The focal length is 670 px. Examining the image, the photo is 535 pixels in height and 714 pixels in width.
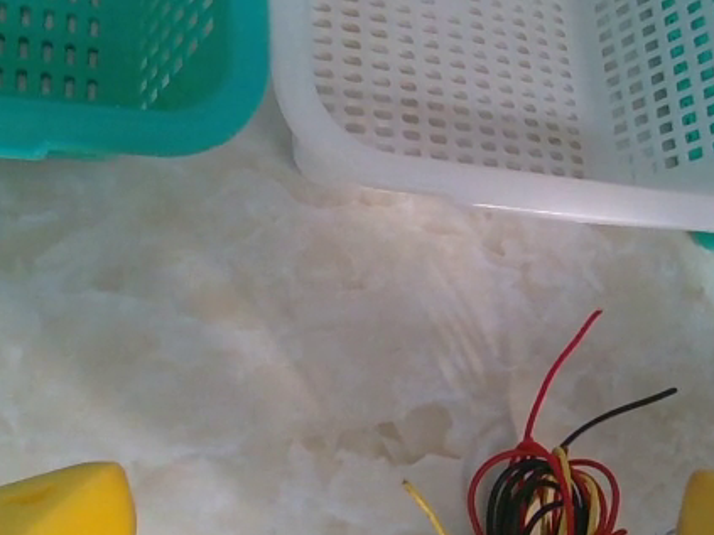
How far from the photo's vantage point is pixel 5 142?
0.589 feet

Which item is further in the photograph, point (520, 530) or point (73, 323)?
point (520, 530)

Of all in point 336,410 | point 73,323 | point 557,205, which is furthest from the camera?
point 336,410

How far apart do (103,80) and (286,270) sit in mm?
115

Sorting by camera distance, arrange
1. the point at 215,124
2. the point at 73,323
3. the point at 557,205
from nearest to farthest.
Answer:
1. the point at 215,124
2. the point at 557,205
3. the point at 73,323

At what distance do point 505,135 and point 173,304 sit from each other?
0.203 m

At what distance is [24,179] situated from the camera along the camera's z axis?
0.914ft

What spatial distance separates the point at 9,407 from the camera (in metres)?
0.258

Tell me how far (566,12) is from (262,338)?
0.285 m

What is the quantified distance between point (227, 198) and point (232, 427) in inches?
4.03

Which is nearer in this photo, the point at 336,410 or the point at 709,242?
the point at 336,410

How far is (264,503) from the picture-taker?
28.3 cm

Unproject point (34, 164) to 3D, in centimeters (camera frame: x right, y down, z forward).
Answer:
(-13.3, -4.3, 28.1)

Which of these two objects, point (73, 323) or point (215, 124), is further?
point (73, 323)

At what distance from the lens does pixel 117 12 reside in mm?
303

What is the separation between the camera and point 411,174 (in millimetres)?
224

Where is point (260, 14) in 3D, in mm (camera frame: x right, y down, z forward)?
(-31, -82, 216)

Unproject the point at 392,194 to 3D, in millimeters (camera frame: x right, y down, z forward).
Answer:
(19, -37, 342)

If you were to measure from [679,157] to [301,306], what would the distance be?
8.70 inches

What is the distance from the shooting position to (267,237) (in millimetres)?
311

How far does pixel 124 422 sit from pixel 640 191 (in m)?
0.228

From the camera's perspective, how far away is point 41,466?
0.257m

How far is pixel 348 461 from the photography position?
0.986ft
